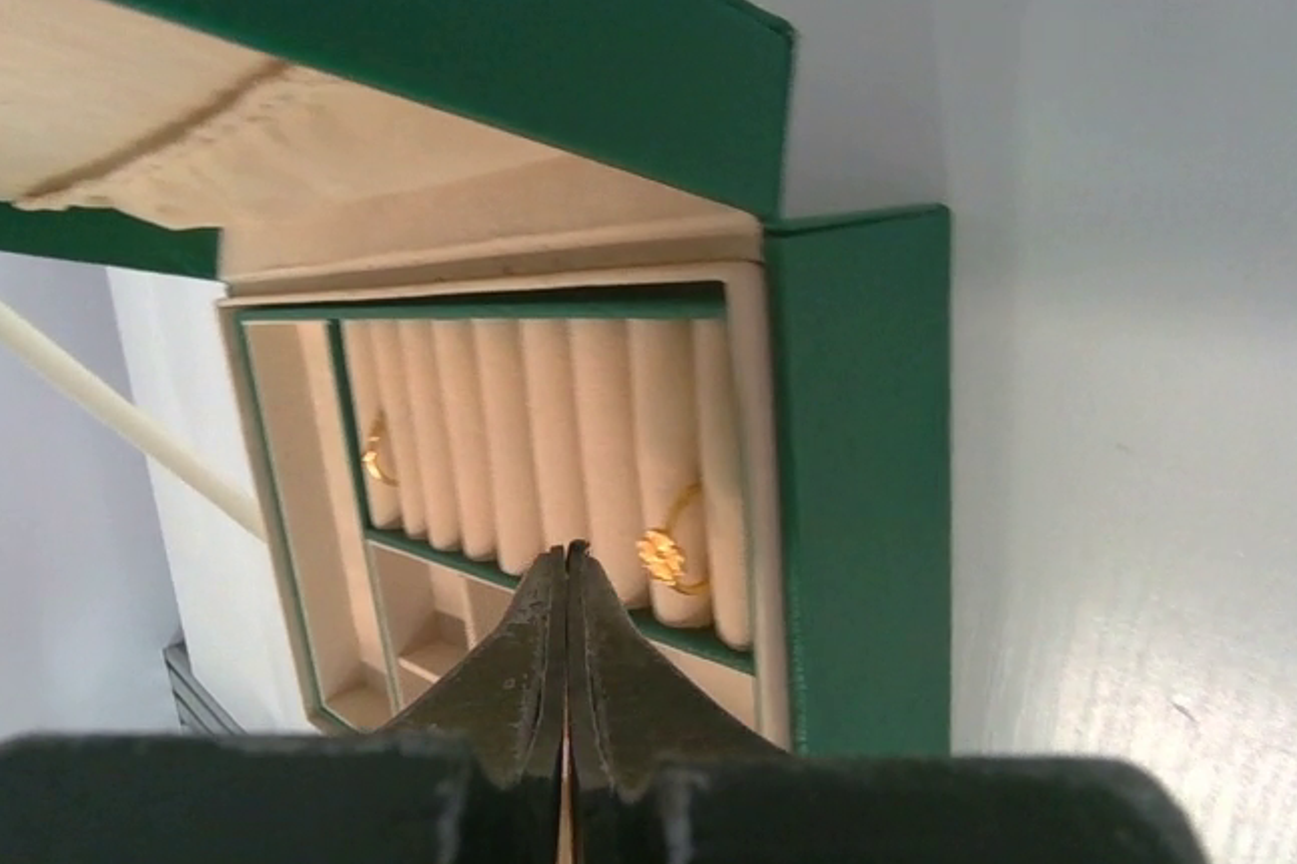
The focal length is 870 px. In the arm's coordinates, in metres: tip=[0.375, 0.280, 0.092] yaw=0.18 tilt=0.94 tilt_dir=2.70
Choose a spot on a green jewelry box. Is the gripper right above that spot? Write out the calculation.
Green jewelry box: at (854, 490)
Spot straight below the gripper: (691, 512)
Offset right in the image ≈ 0.025 m
Offset up in the image ≈ 0.009 m
Image right, in the arm's axes = (cos(yaw), sin(yaw)) = (cos(0.18), sin(0.18)) = (0.984, 0.179)
Image up, in the arm's axes = (-sin(yaw), cos(yaw)) = (-0.179, 0.984)
Move = offset right × image right + offset up × image up = 0.025 × (0.984, 0.179) + 0.009 × (-0.179, 0.984) = (0.023, 0.013) m
Goal = tip + move = (0.375, 0.280) + (0.023, 0.013) = (0.398, 0.293) m
Distance to move = √(0.023² + 0.013²) = 0.026 m
Lined up (within 0.02 m)? 0.026 ≥ 0.02, so no
